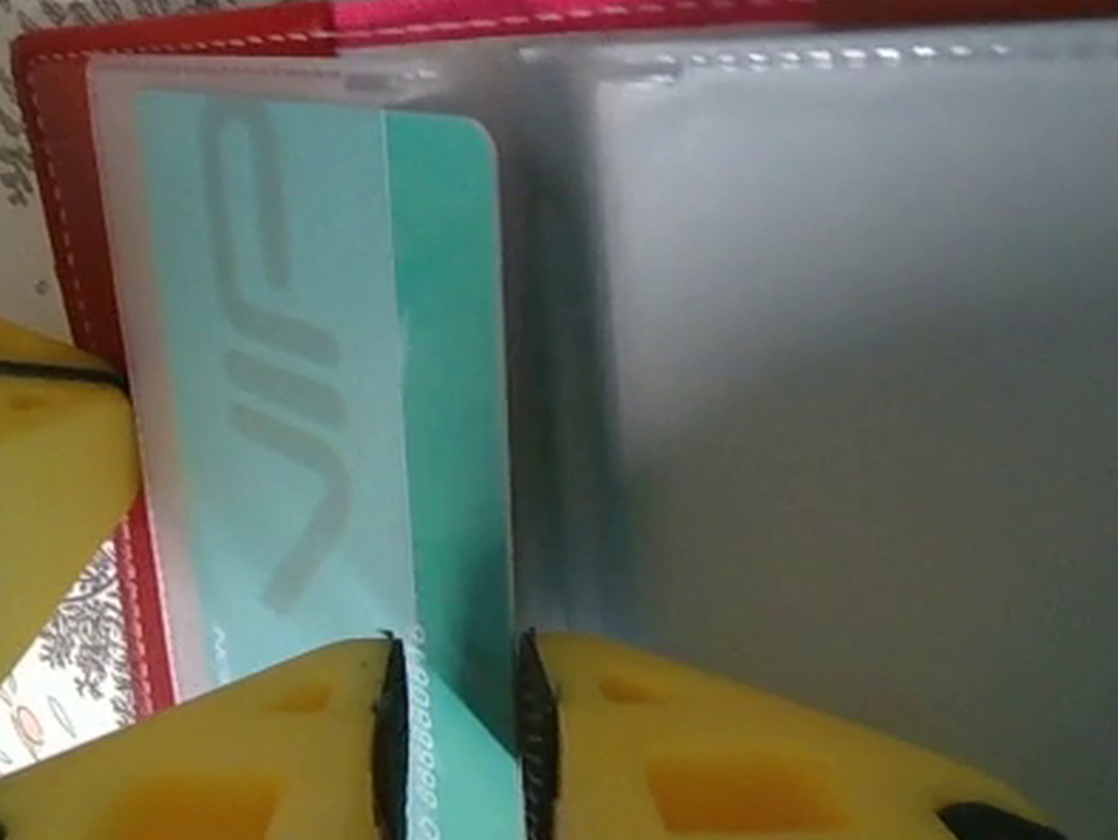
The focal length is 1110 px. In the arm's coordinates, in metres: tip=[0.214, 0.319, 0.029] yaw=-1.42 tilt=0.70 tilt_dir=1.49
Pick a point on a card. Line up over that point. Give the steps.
Card: at (319, 410)
Where the gripper would land: (505, 652)
Offset right in the image ≈ -0.024 m
Offset up in the image ≈ 0.016 m
Image right, in the arm's axes = (cos(yaw), sin(yaw)) = (cos(-1.42), sin(-1.42)) = (0.150, -0.989)
Image up, in the arm's axes = (-sin(yaw), cos(yaw)) = (0.989, 0.150)
Move = offset right × image right + offset up × image up = -0.024 × (0.150, -0.989) + 0.016 × (0.989, 0.150) = (0.012, 0.026) m
Goal = tip + move = (0.214, 0.319) + (0.012, 0.026) = (0.226, 0.345) m
Distance to move = √(0.012² + 0.026²) = 0.029 m
Already lined up (within 0.02 m)? 0.029 ≥ 0.02, so no
